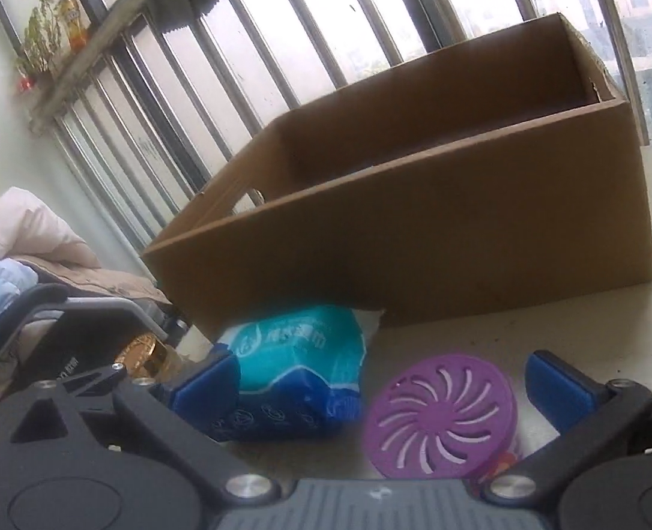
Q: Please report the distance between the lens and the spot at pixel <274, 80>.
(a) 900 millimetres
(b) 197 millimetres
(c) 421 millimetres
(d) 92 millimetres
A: (a) 900 millimetres
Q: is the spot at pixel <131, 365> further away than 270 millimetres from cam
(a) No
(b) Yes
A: (b) Yes
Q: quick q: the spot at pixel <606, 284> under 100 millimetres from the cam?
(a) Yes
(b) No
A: (b) No
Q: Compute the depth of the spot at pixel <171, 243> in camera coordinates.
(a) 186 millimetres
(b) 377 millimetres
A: (b) 377 millimetres
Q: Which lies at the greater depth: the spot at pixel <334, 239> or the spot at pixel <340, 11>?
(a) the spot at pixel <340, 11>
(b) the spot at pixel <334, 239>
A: (a) the spot at pixel <340, 11>
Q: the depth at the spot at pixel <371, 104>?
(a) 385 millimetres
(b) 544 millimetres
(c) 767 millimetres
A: (b) 544 millimetres
